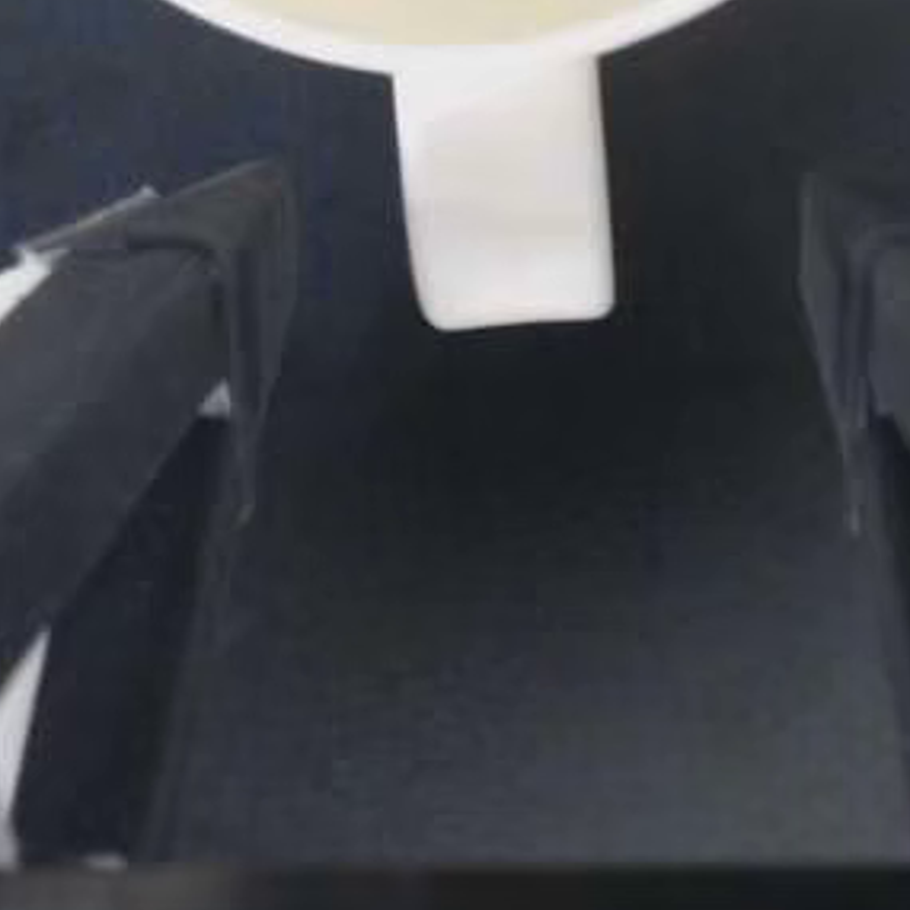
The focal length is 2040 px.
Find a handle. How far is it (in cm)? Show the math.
Position in the image: (506, 151)
Edge pixels: (495, 62), (515, 323)
Apparent span = √((515 − 495)² + (323 − 62)²) = 262 px
Physical span ≈ 2.0 cm
Depth = focal length × physical span ÷ apparent span = 2040 × 2.0 ÷ 262 = 15.6 cm
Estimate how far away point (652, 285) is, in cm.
22.4
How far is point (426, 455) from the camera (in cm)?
22.5
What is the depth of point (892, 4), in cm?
22.2
